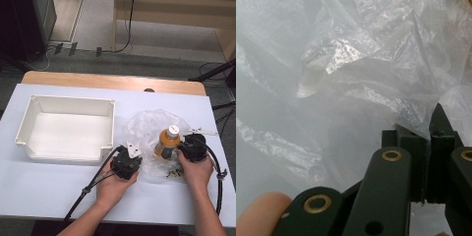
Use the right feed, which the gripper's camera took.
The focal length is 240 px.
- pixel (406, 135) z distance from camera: 82mm.
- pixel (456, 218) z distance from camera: 68mm.
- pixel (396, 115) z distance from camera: 96mm.
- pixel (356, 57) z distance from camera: 115mm.
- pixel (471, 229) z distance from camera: 59mm.
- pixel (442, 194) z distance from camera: 78mm.
